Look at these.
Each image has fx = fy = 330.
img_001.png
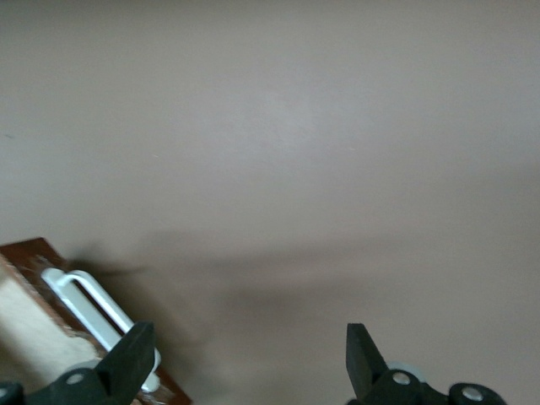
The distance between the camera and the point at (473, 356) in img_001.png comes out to 55 cm.
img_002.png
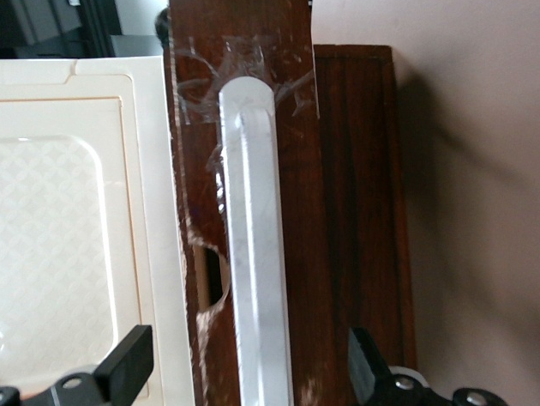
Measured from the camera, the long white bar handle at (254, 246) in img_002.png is 16 cm away.
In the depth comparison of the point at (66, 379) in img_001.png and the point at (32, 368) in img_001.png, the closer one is the point at (66, 379) in img_001.png.
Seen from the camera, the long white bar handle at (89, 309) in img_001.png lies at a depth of 40 cm.
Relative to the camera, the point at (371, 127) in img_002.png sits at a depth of 31 cm.
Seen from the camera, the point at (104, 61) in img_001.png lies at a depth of 51 cm.
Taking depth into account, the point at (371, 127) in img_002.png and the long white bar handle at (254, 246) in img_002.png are 20 cm apart.
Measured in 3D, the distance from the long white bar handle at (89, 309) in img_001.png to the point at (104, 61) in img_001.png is 37 cm.
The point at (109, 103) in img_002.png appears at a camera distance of 29 cm.
